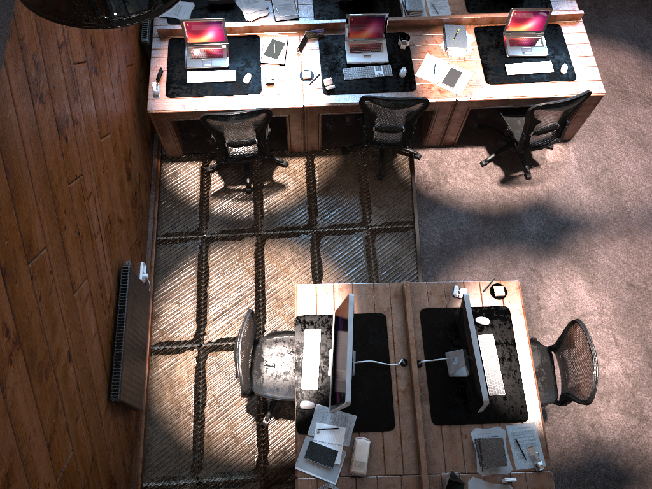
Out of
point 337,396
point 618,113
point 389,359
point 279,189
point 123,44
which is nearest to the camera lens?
point 337,396

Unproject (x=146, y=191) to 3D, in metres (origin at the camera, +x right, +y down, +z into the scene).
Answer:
(-1.65, -0.49, 5.18)

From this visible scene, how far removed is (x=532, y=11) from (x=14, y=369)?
499cm

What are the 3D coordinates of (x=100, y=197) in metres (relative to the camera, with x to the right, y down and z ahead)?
(-1.58, -0.33, 3.96)

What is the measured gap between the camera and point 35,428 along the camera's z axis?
286cm

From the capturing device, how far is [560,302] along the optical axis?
5092 millimetres

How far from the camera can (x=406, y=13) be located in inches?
213

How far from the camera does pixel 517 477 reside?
3808 millimetres

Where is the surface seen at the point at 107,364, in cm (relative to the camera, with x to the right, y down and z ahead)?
(-153, 84, 395)

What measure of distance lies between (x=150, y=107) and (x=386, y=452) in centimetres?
343

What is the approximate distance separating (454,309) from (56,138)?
2.94 meters

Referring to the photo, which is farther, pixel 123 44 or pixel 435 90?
pixel 435 90

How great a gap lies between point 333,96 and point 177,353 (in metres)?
2.63

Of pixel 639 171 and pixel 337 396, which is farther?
pixel 639 171

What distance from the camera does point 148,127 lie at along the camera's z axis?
5.36 m

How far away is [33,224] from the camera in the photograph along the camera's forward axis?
9.66 feet

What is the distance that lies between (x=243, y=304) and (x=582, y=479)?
312 cm

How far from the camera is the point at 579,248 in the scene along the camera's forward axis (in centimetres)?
530

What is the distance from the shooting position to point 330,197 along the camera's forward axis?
547cm

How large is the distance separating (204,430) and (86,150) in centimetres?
237

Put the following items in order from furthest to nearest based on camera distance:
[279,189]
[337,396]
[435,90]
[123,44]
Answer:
[279,189]
[435,90]
[123,44]
[337,396]

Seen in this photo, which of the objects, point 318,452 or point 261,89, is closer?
point 318,452

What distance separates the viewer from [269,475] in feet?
14.7
